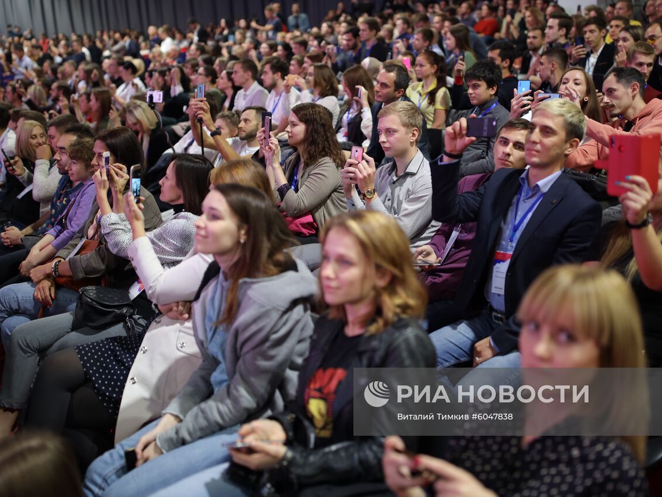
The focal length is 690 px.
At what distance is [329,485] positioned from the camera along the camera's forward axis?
1.57 m

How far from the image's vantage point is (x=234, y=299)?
6.61 ft

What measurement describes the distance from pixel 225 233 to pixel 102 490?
2.64ft

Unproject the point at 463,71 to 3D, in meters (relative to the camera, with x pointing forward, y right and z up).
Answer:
(5.69, 1.09, 1.45)

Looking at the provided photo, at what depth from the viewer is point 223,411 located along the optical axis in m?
1.94

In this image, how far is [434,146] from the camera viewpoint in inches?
175

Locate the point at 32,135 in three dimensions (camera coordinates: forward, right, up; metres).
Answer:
(4.57, -1.93, 0.73)

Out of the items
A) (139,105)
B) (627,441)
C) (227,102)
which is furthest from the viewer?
(227,102)

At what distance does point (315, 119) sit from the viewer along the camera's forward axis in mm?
3518

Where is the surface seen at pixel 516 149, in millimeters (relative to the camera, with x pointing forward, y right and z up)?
(2795, 753, 401)

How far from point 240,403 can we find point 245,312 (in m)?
0.25

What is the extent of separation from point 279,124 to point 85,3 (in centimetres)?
1811

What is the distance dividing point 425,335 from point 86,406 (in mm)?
1337

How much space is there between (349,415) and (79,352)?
1.22m

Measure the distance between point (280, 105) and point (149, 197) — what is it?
3.07 m

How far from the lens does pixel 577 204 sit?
2.16 meters

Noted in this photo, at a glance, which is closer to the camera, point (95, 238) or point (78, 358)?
point (78, 358)

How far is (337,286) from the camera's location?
1.63 m

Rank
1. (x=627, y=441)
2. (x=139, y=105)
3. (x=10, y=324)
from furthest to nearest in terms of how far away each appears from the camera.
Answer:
(x=139, y=105), (x=10, y=324), (x=627, y=441)

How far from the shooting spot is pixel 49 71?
466 inches

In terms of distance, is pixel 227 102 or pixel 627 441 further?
pixel 227 102

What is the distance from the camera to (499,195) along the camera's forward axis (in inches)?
93.9

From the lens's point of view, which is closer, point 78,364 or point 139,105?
point 78,364
